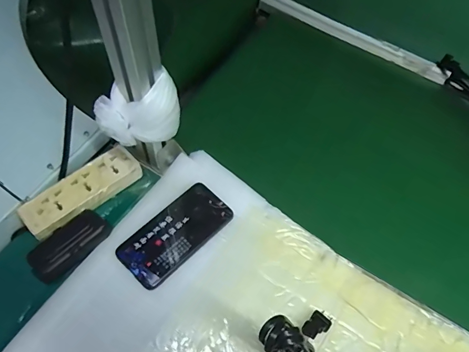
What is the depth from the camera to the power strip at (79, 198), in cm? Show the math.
Edge pixels: (25, 227), (135, 158)
Real size parallel to the image plane ≈ 18.0 cm
Size in pixels = sqrt((135 - 25)^2 + (227 - 158)^2) = 130 px
Focal length ≈ 380 px
Distance = focal length * real size / size in pixels = 380 * 18.0 / 130 = 52.6 cm
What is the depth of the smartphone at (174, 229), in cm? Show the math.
Edge pixels: (131, 272), (216, 195)
Real size parallel to the image plane ≈ 15.5 cm
Size in pixels = sqrt((216 - 131)^2 + (272 - 195)^2) = 115 px
Distance = focal length * real size / size in pixels = 380 * 15.5 / 115 = 51.2 cm
